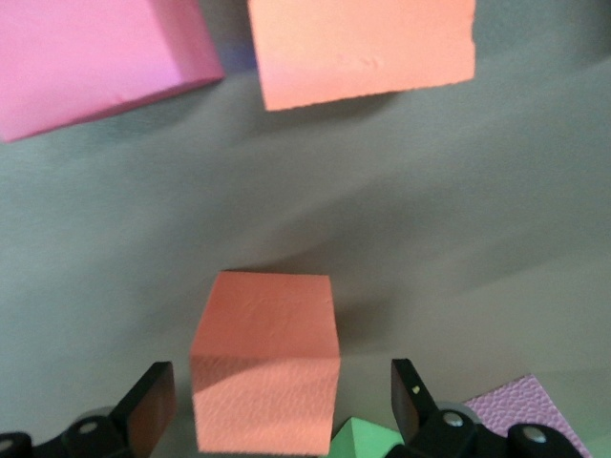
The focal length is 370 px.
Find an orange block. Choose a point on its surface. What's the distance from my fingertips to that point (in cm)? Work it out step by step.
Where the fingertips would meet: pixel (283, 365), depth ≈ 16.4 cm
Orange block: pixel (265, 347), depth ≈ 14.9 cm
Forward = object depth - fingertip depth = 14.9 - 16.4 = -1.5 cm
Right of the fingertips ≈ -0.6 cm
Down from the fingertips ≈ -1.2 cm
Total distance = √(forward² + right² + down²) = √((-1.5)² + (-0.6)² + (-1.2)²) = 2.0 cm
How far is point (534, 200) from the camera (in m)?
0.179
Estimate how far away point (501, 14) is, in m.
0.146
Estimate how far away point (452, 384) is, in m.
0.231
